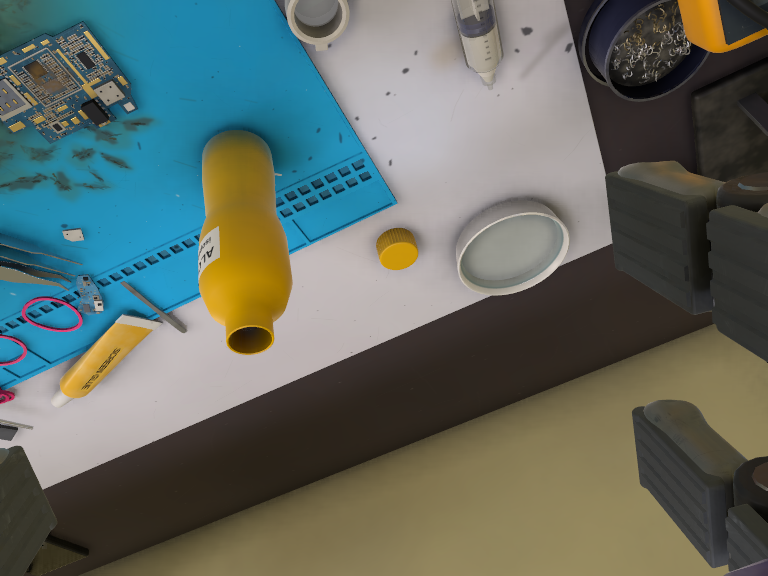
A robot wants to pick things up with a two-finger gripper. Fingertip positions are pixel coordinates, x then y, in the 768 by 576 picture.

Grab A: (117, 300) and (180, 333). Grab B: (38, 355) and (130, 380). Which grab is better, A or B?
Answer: B

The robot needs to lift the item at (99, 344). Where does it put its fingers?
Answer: [[74, 339], [138, 360]]

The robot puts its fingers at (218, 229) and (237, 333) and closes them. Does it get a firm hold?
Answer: Yes

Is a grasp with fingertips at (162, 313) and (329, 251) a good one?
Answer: Yes

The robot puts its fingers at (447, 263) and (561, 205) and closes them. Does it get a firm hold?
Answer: Yes

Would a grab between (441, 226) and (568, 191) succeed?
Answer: No

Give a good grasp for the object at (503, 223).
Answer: [[449, 266], [565, 214]]

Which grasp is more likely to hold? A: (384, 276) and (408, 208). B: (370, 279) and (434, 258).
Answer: A

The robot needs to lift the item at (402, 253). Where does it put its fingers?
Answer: [[361, 254], [429, 234]]

